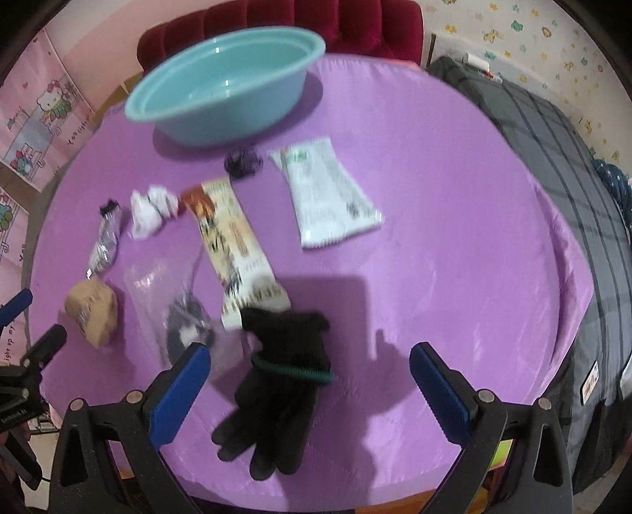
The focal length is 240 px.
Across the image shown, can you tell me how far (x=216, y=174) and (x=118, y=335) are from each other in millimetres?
212

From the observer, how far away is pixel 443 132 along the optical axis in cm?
24.8

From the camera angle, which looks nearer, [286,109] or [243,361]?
[243,361]

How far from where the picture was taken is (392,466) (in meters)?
0.151

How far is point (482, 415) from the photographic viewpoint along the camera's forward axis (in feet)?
0.175

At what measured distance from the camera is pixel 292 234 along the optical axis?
217mm

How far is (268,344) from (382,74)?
1.454 ft

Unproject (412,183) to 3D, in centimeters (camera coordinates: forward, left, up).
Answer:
(22.6, -10.5, 9.4)

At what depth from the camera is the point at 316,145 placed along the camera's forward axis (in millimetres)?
221

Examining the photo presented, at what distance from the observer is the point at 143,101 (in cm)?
20.7

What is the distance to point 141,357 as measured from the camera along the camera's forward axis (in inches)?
7.42

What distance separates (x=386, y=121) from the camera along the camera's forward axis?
258mm

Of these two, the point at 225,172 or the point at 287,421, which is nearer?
the point at 287,421

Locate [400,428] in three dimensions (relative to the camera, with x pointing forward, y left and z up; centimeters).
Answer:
(16.1, -7.4, -12.7)

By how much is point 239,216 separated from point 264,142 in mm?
114

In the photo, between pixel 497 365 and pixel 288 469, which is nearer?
pixel 288 469

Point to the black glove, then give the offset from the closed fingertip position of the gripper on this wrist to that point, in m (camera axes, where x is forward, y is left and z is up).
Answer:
(284, 380), offset (0.018, 0.018, -0.033)

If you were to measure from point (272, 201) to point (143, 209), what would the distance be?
0.137 meters
